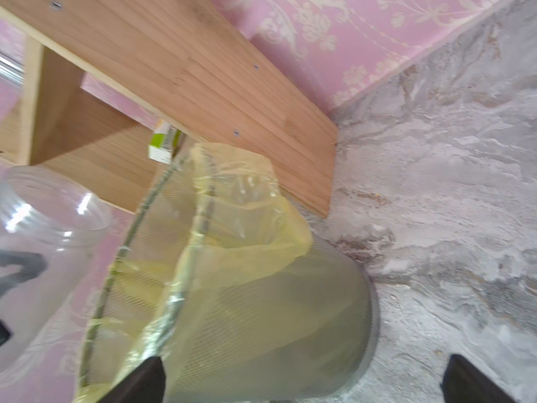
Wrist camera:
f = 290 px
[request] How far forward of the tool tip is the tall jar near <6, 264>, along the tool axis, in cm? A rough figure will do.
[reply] 7 cm
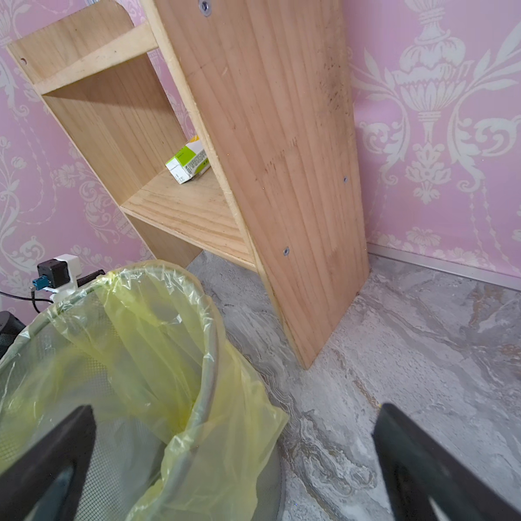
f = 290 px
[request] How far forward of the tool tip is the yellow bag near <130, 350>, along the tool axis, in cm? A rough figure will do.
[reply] 19 cm
